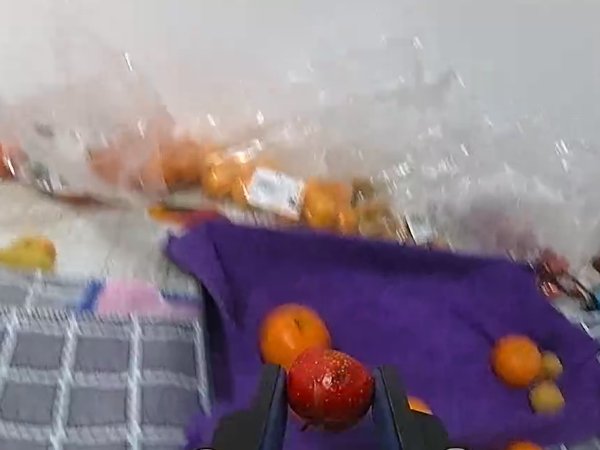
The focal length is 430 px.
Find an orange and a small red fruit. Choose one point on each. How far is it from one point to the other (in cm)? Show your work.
Orange: at (290, 329), depth: about 25.1 cm
Small red fruit: at (329, 386), depth: about 11.2 cm
Gap in the image plane: about 2.3 cm
Depth gap = 25.1 - 11.2 = 13.9 cm
Distance = sqrt(gap in the image plane^2 + depth gap^2) = sqrt(2.3^2 + 13.9^2) = 14.1 cm
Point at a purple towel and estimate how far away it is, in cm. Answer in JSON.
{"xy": [427, 313], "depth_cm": 37.0}
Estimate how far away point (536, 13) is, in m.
0.461
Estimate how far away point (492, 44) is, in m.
0.480
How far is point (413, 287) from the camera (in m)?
0.399
